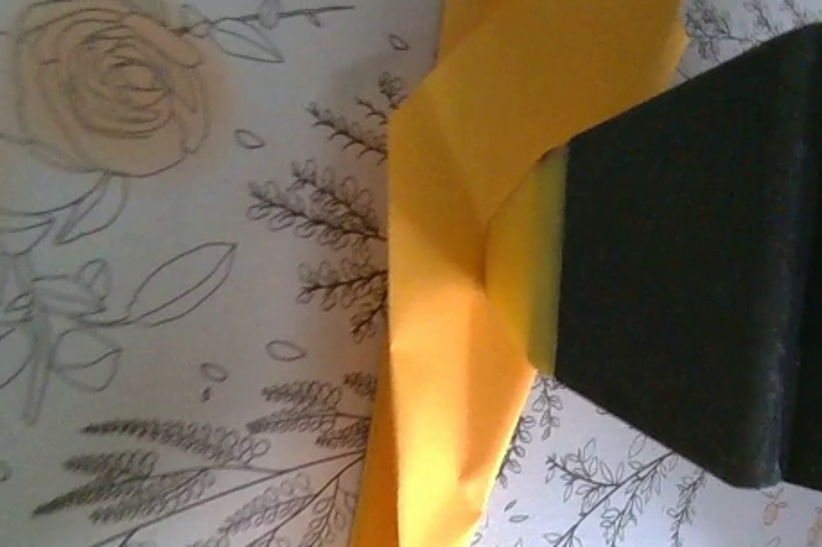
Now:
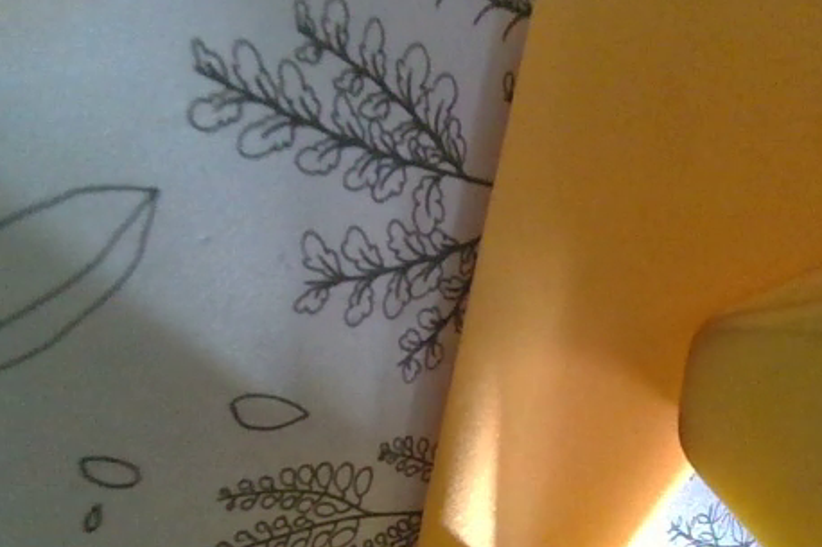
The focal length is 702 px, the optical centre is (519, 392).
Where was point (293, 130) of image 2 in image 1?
[293, 217]
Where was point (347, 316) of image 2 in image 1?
[323, 305]
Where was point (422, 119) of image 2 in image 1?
[355, 210]
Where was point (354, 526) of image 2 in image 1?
[333, 420]
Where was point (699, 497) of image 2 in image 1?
[567, 441]
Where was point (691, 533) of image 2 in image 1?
[566, 466]
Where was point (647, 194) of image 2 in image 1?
[482, 242]
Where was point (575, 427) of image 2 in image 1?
[459, 375]
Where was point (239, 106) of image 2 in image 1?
[269, 208]
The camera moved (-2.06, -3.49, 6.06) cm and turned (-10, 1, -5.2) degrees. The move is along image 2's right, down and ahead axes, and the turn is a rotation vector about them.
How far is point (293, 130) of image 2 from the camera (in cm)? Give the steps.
In image 1: (293, 217)
Lens distortion: small
Without the rotation = (293, 217) rotated by (10, -1, 5.2) degrees = (288, 56)
Disparity in y = 56 - 130 = -74 px
Pixels from centre = 56 - 392 = -336 px
Depth = (focal length * move down - pixels from centre * move ahead) / disparity = (702 * (-3.49) - (-336) * 6.06) / (-74) = (-2449.98 - (-2036.16)) / (-74) = -413.82 / (-74) = 5.6 cm
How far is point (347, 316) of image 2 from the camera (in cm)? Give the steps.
In image 1: (323, 305)
Lens distortion: small
Without the rotation = (323, 305) rotated by (10, -1, 5.2) degrees = (316, 157)
Disparity in y = 157 - 316 = -159 px
Pixels from centre = 157 - 392 = -235 px
Depth = (focal length * move down - pixels from centre * move ahead) / disparity = (702 * (-3.49) - (-235) * 6.06) / (-159) = (-2449.98 - (-1424.1)) / (-159) = -1025.88 / (-159) = 6.5 cm
